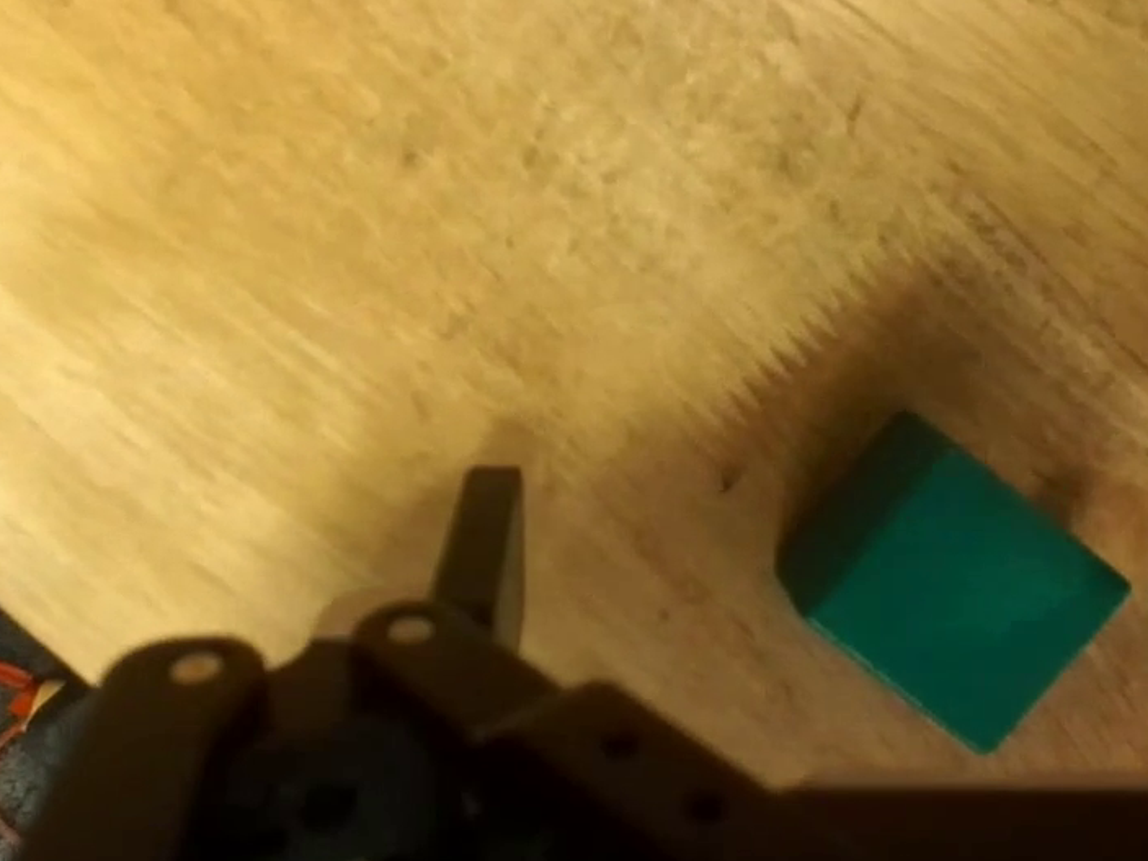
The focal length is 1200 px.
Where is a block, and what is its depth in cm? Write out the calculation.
Pixel: (964, 592)
Edges: (826, 487), (1059, 673)
Size in pixels = sqrt((1059 - 826)^2 + (673 - 487)^2) = 298 px
Actual size ≈ 4.1 cm
Depth = focal length * actual size / size in pixels = 1200 * 4.1 / 298 = 16.5 cm
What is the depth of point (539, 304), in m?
0.179
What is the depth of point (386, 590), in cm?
18.4
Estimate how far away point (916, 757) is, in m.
0.191
